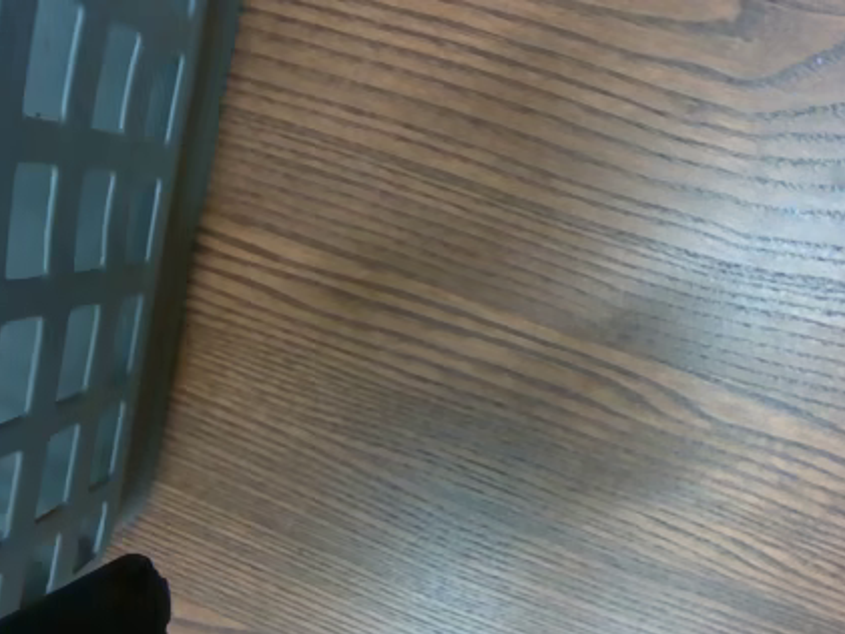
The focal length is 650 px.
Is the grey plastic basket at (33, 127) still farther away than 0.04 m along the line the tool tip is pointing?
Yep.

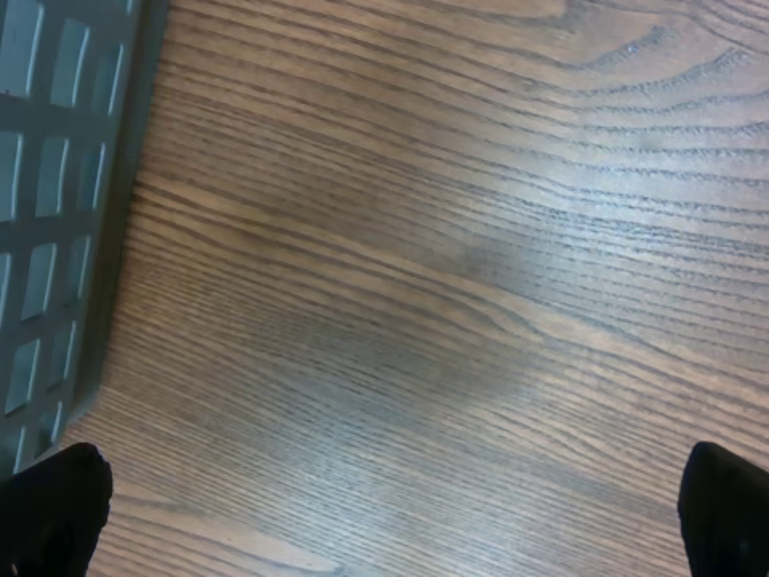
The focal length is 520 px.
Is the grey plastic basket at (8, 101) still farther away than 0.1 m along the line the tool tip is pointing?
Nope.

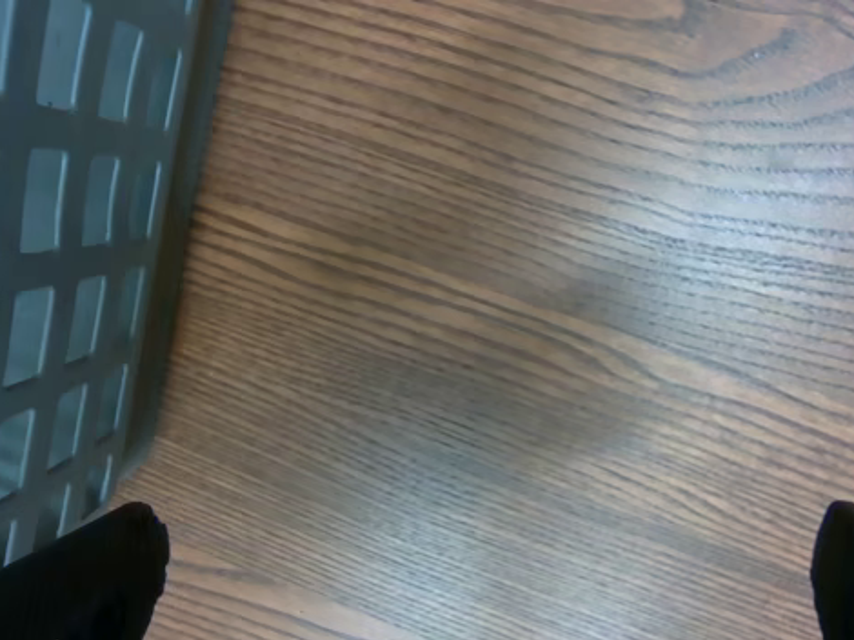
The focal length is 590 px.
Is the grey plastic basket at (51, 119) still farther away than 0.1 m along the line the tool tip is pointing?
Nope.

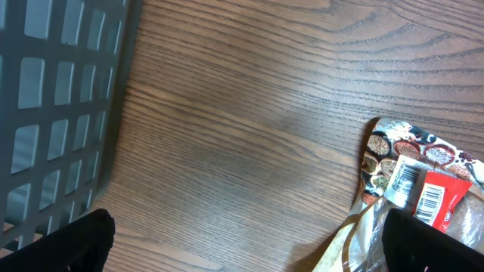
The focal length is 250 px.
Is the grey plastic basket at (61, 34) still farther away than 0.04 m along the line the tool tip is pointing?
Yep.

